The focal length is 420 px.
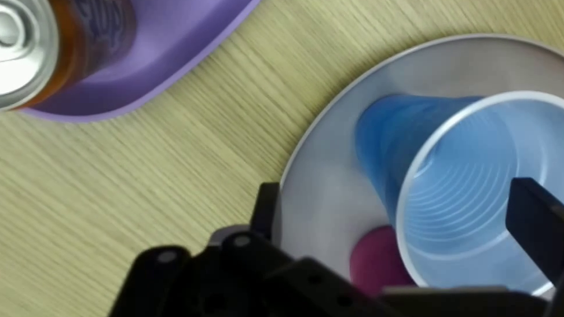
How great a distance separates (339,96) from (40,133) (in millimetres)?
174

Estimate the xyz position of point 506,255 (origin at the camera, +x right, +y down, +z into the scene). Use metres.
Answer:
(0.108, 0.047, 0.197)

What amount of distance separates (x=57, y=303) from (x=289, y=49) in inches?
8.82

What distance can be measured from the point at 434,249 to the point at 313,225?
97 mm

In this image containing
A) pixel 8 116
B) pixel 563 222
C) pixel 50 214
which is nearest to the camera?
pixel 563 222

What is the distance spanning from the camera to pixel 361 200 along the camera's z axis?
28.4 centimetres

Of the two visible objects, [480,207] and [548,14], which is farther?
[548,14]

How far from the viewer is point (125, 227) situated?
0.28m

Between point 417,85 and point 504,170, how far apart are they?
0.256 ft

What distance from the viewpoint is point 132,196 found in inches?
10.75

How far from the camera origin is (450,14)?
9.97 inches

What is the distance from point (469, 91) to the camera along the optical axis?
0.27 meters

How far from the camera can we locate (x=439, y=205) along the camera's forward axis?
239mm

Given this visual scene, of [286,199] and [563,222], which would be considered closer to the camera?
[563,222]

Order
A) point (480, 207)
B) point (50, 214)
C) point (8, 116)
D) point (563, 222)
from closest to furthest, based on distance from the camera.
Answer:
point (563, 222)
point (480, 207)
point (8, 116)
point (50, 214)

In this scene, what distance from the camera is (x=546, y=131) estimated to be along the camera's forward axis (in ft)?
0.56

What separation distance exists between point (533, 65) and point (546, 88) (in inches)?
0.85

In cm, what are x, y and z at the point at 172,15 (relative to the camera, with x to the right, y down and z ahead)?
(-6.0, -8.0, 23.8)

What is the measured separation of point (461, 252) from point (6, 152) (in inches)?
10.16

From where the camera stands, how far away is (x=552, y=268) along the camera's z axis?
0.12 meters

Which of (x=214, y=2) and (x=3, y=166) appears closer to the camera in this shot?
(x=214, y=2)

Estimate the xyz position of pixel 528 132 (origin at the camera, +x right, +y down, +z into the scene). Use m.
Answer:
(0.113, -0.012, 0.185)

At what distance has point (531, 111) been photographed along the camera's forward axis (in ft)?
0.56
